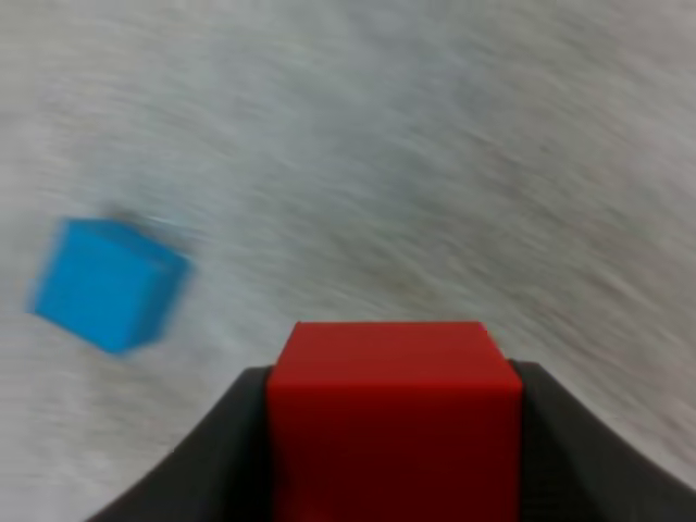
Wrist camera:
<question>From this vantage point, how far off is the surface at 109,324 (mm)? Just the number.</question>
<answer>253</answer>
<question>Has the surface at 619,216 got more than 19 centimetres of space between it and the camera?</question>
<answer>yes</answer>
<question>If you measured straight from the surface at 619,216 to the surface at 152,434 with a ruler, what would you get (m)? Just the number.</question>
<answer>0.206</answer>
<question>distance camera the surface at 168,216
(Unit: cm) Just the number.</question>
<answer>26.6</answer>
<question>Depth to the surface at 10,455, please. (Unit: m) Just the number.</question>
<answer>0.277</answer>
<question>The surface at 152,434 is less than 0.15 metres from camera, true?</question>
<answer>no</answer>
